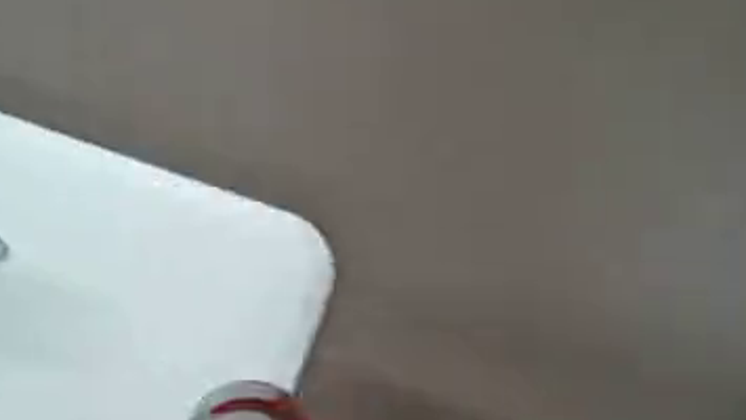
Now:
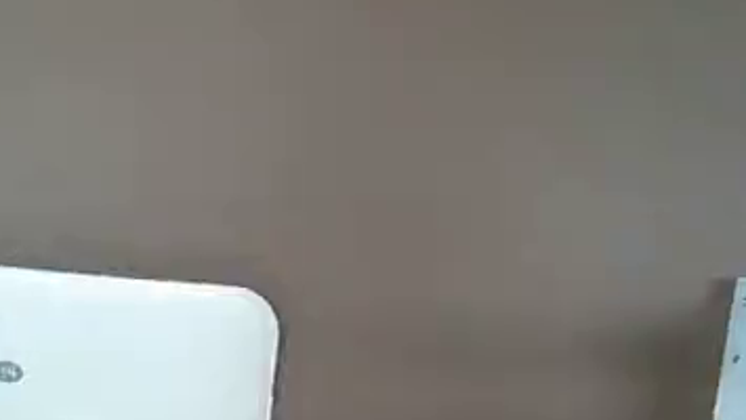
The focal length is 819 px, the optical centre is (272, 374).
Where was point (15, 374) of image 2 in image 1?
[0, 253]
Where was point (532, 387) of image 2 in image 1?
out of view
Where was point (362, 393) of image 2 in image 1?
[413, 386]
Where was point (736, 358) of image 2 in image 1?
out of view
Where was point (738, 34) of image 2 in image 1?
out of view
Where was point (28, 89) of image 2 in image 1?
out of view
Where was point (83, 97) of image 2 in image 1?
out of view
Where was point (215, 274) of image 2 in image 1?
[271, 191]
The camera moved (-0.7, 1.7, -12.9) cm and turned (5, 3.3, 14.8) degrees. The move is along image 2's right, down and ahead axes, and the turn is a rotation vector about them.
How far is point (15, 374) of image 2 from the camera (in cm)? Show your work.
Match in image 1: (0, 253)
Lens distortion: small
With the camera's turn undone = (0, 253) rotated by (-5, -3.3, -14.8) degrees = (-65, 403)
Parallax in x = -65 - 15 = -80 px
Pixels from centre = -65 - 272 = -337 px
Depth = (focal length * move right - pixels from centre * move ahead) / parallax = (819 * (-0.7) - (-337) * (-12.9)) / (-80) = (-573.3 - 4347.3) / (-80) = -4920.6 / (-80) = 61.5 cm
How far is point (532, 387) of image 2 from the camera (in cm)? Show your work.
Match in image 1: out of view, so can't triangulate
Depth ≈ 62.8 cm
